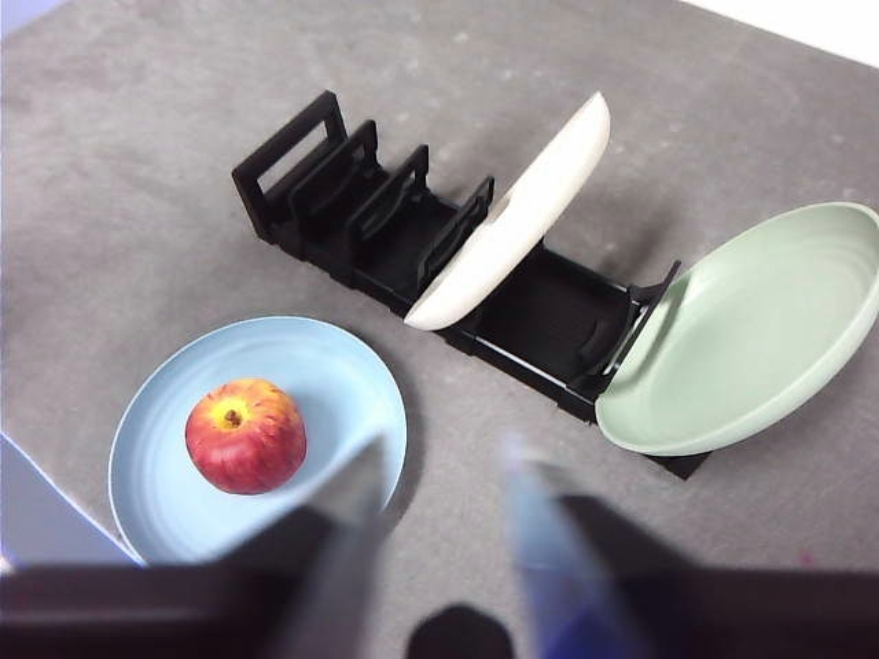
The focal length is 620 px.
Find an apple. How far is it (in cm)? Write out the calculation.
Position in the image: (245, 435)
Edges: (221, 386), (272, 490)
Apparent size = √((272 - 221)² + (490 - 386)²) = 116 px
Physical size ≈ 7.4 cm
Distance = focal length · physical size / apparent size = 620 · 7.4 / 116 = 39.6 cm
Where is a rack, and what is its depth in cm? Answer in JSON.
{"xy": [364, 206], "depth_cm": 46.2}
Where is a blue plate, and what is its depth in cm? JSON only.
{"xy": [345, 386], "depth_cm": 46.3}
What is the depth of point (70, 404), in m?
0.463
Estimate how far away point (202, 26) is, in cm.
70.7
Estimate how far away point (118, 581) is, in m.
0.056
